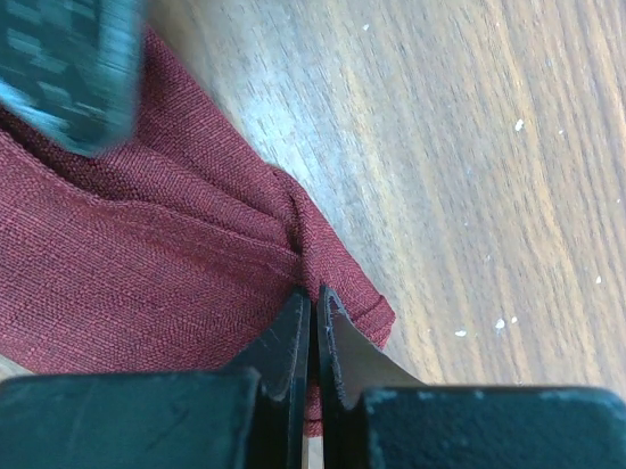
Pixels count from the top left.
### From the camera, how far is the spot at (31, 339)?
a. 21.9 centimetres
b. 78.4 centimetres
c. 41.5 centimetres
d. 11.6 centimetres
d. 11.6 centimetres

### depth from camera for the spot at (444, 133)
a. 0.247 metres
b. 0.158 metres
b. 0.158 metres

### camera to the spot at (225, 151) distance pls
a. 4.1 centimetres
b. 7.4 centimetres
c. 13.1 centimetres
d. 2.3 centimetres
c. 13.1 centimetres

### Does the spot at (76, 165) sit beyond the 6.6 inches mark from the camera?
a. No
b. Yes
a. No

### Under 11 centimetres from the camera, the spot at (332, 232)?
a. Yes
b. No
b. No

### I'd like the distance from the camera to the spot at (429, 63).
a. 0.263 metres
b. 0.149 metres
b. 0.149 metres

